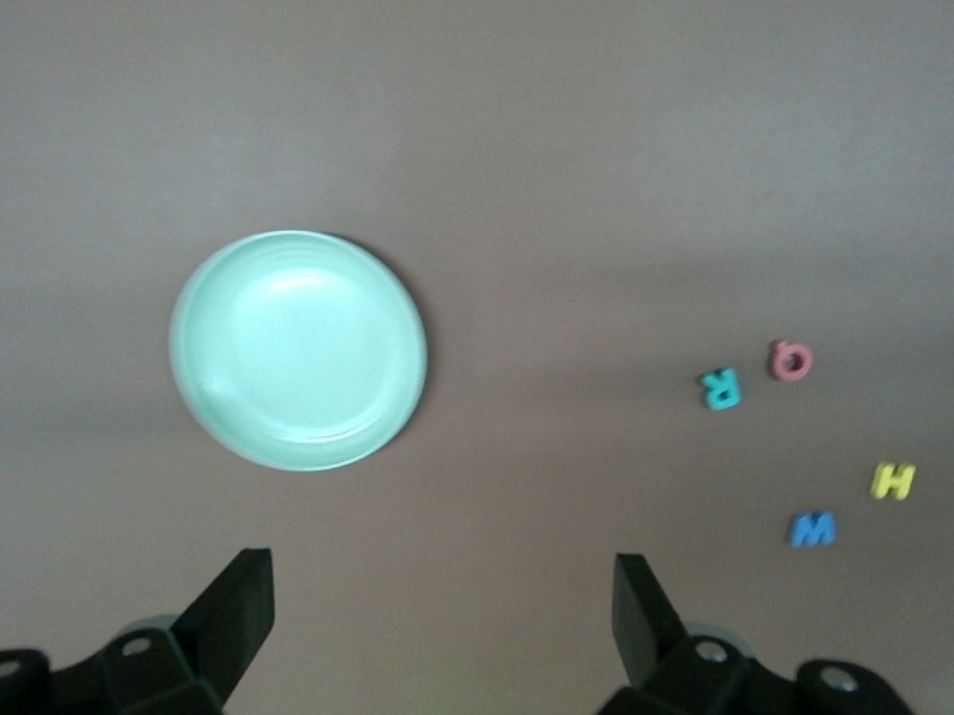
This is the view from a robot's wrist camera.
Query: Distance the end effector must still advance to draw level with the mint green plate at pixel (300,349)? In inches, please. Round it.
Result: 13 in forward.
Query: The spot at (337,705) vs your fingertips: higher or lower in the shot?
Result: In the shot, the spot at (337,705) appears lower than the fingertips.
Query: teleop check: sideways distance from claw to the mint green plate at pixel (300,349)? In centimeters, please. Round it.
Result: Around 14 cm left.
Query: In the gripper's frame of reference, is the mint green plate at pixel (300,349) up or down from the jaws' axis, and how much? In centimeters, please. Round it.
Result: Go 5 cm up.
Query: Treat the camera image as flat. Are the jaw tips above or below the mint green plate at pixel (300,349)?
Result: The jaw tips appear below the mint green plate at pixel (300,349) in the camera image.
